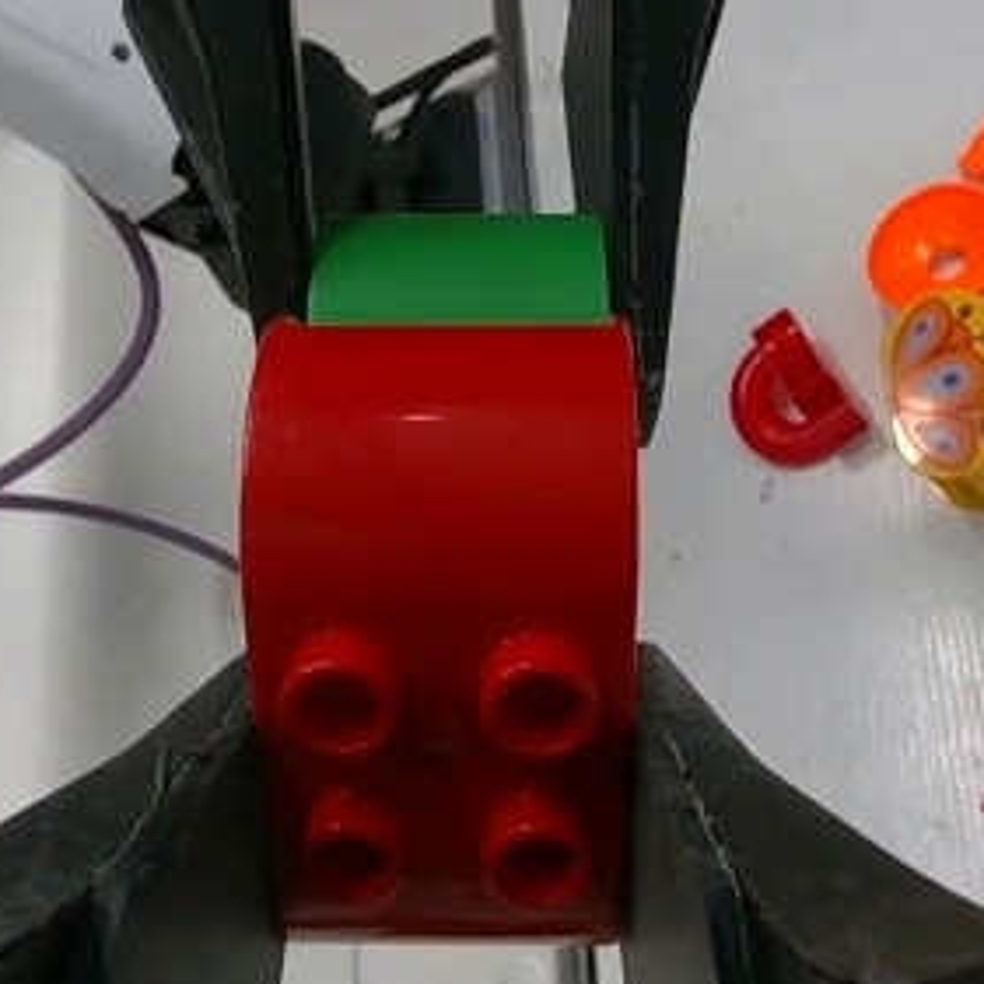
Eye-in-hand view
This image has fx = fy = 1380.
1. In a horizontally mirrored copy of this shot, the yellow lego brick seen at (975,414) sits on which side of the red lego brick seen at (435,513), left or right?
left
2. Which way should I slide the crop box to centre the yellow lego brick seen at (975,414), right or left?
right
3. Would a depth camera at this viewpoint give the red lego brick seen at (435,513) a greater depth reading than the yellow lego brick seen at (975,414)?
no
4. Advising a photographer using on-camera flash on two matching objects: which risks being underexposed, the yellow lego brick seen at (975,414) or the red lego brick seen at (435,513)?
the yellow lego brick
